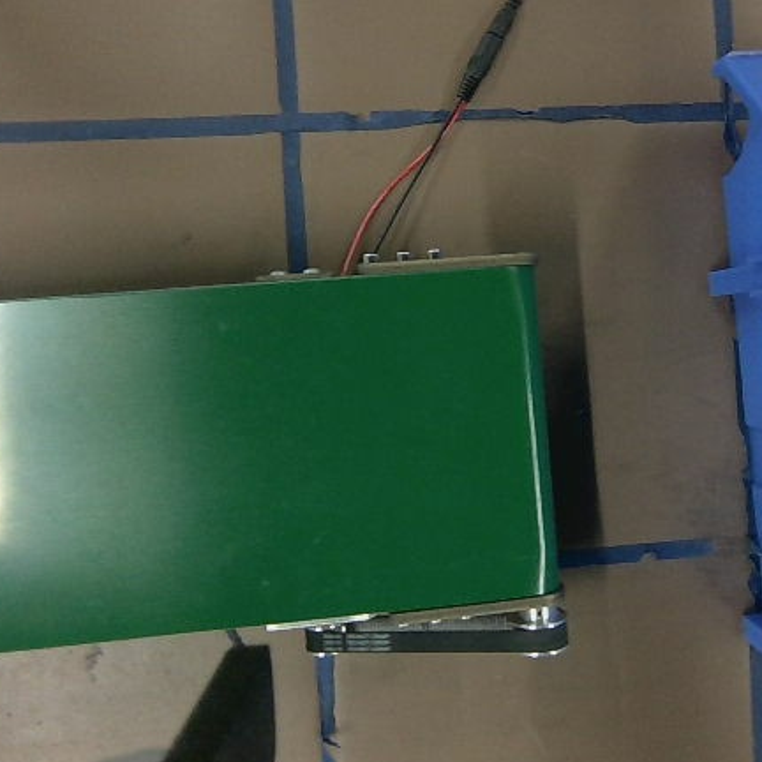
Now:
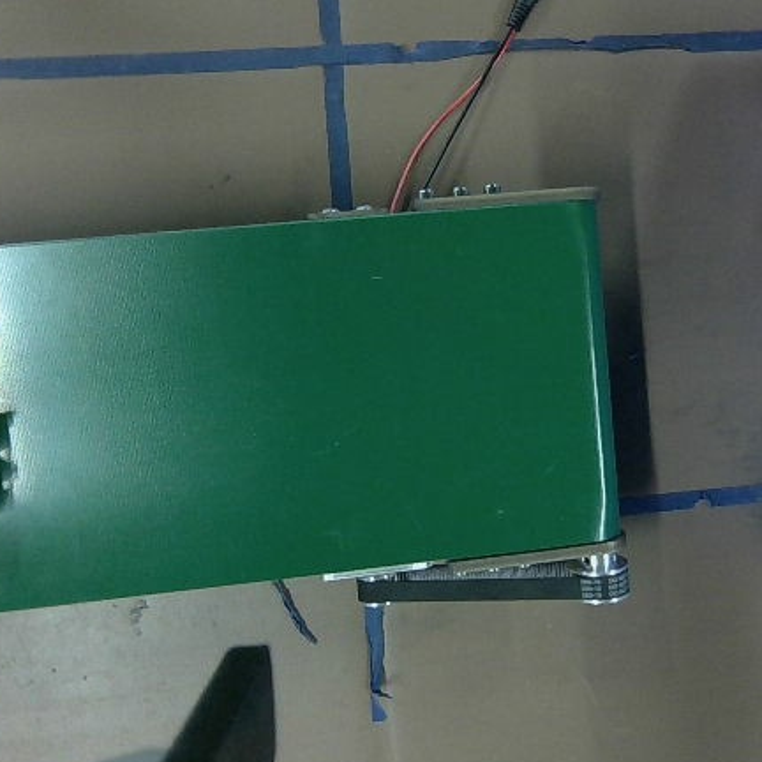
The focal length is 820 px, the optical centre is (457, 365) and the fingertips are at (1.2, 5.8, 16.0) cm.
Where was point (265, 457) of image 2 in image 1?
[219, 509]
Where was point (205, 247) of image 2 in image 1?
[163, 307]
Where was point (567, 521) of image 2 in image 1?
[506, 574]
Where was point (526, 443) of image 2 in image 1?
[467, 498]
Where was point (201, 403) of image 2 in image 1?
[159, 458]
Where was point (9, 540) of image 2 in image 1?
out of view
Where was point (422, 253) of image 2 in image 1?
[366, 315]
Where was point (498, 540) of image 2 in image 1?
[440, 593]
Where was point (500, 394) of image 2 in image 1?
[442, 450]
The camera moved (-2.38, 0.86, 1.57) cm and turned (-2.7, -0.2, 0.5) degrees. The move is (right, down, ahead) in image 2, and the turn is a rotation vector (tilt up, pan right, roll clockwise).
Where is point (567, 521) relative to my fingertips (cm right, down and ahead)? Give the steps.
In image 1: (506, 574)
Lens distortion: small
Corrected for the turn = (506, 574) rotated by (2.7, 0.2, -0.5) degrees = (510, 533)
Parallax in x = 510 - 567 = -57 px
Pixels from centre = 510 - 457 = 53 px
Depth = (focal length * move right - pixels from centre * move ahead) / parallax = (820 * (-2.38) - 53 * 1.57) / (-57) = (-1951.6 - 83.21) / (-57) = -2034.81 / (-57) = 35.7 cm
Right of the camera = (x - centre x) * depth / focal length = (567 - 457) * 35.7 / 820 = 4.8 cm
Down from the camera = (y - centre y) * depth / focal length = (521 - 365) * 35.7 / 820 = 6.8 cm
Offset = (right, down, depth) - fingertips = (4.8, 6.8, 35.7) - (1.2, 5.8, 16.0) = (3.6, 1.0, 19.7) cm
Between the fingers? no
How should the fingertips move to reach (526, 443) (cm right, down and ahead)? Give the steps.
In image 1: (467, 498)
Lens distortion: small
Corrected for the turn = (467, 498) rotated by (2.7, 0.2, -0.5) degrees = (471, 459)
Parallax in x = 471 - 526 = -55 px
Pixels from centre = 471 - 457 = 14 px
Depth = (focal length * move right - pixels from centre * move ahead) / parallax = (820 * (-2.38) - 14 * 1.57) / (-55) = (-1951.6 - 21.98) / (-55) = -1973.58 / (-55) = 35.9 cm
Right of the camera = (x - centre x) * depth / focal length = (526 - 457) * 35.9 / 820 = 3.0 cm
Down from the camera = (y - centre y) * depth / focal length = (443 - 365) * 35.9 / 820 = 3.4 cm
Offset = (right, down, depth) - fingertips = (3.0, 3.4, 35.9) - (1.2, 5.8, 16.0) = (1.8, -2.4, 19.9) cm
Between the fingers? no
